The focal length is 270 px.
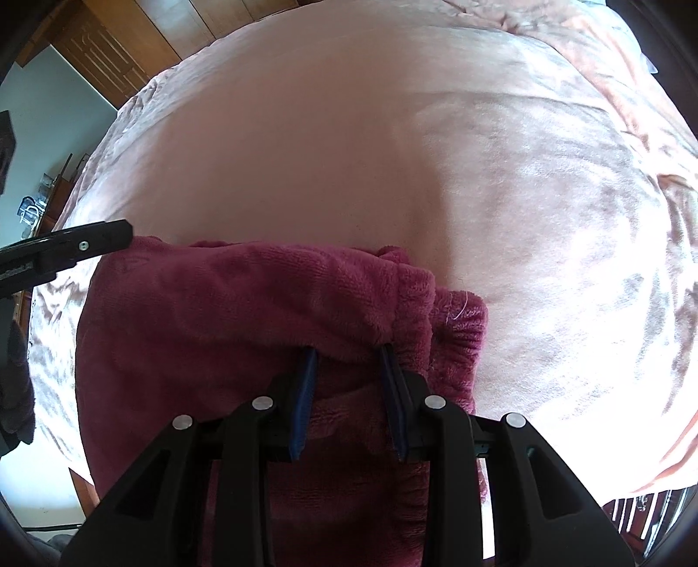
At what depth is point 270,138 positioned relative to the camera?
23.1cm

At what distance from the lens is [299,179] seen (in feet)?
0.682

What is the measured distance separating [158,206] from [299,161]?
0.199m

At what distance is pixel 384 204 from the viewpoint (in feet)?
0.613

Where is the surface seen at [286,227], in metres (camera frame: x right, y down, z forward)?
(-0.046, -0.046, 0.198)

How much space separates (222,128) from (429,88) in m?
0.242

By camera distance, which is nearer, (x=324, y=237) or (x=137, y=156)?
(x=324, y=237)

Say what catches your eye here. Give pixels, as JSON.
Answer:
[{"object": "gathered elastic waistband", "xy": [459, 332]}, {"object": "dark red fleece pants", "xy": [226, 314]}, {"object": "pale pink plush blanket", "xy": [480, 173]}]

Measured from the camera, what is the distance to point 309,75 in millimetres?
252

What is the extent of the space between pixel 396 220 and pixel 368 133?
9.2 centimetres

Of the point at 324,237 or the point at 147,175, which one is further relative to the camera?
the point at 147,175

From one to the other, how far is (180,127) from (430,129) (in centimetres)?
36.1

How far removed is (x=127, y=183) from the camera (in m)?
0.312

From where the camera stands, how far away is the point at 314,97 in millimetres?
235

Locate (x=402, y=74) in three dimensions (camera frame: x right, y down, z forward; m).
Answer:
(0.061, -0.234, 0.222)

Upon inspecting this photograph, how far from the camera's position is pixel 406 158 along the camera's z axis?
0.192 meters

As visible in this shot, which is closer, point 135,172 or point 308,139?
point 308,139

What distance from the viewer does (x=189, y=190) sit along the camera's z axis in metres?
0.247
